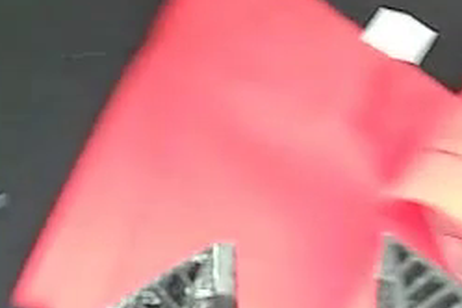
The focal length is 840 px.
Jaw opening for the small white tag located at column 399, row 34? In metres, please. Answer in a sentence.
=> Side to side, the width of the small white tag located at column 399, row 34 is about 0.018 metres.
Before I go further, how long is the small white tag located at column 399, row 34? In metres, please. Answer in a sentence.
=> Physically, the small white tag located at column 399, row 34 is about 0.027 metres in length.
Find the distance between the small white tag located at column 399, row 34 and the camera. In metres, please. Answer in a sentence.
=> The z-distance from the camera to the small white tag located at column 399, row 34 is 0.340 metres.
